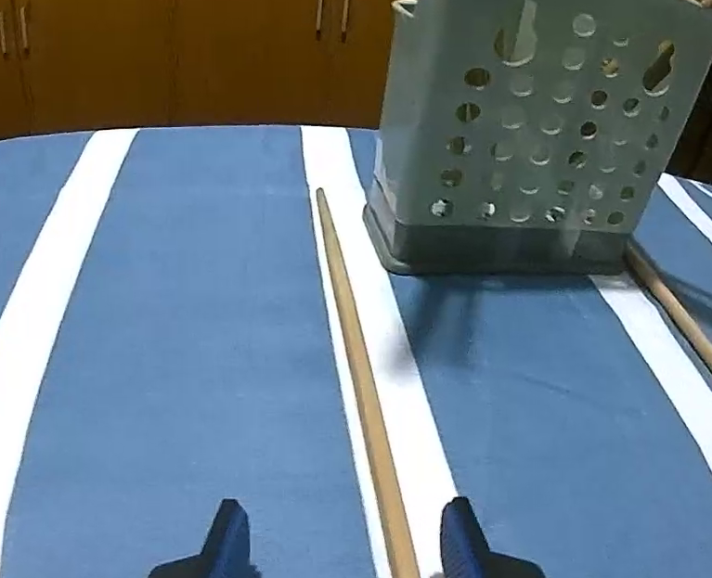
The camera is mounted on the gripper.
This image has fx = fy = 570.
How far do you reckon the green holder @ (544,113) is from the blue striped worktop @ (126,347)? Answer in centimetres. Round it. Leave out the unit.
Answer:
18
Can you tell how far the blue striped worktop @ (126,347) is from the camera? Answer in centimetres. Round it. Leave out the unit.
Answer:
19
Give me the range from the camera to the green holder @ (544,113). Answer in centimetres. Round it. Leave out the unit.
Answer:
21
